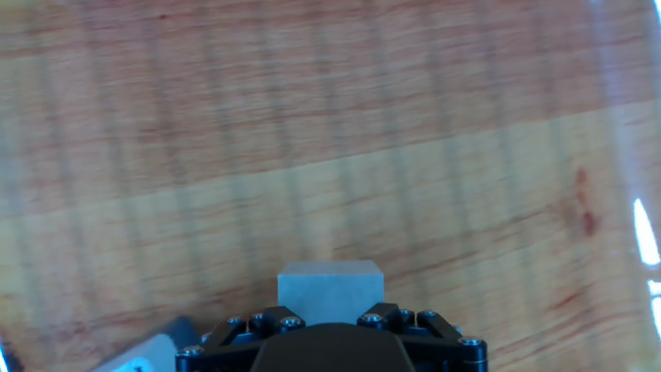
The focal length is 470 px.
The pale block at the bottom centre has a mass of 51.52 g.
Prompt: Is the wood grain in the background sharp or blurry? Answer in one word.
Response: Blurry

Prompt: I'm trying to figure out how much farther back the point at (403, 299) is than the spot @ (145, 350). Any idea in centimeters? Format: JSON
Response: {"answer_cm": 7.1}

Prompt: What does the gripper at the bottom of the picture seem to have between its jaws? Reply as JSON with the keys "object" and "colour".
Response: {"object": "block", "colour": "grey"}

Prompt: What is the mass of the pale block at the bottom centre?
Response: The pale block has a mass of 51.52 g.

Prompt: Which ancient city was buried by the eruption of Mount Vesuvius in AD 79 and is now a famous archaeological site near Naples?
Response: Pompeii was buried by the eruption of Mount Vesuvius in AD 79.

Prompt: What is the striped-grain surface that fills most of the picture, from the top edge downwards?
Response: A wooden surface

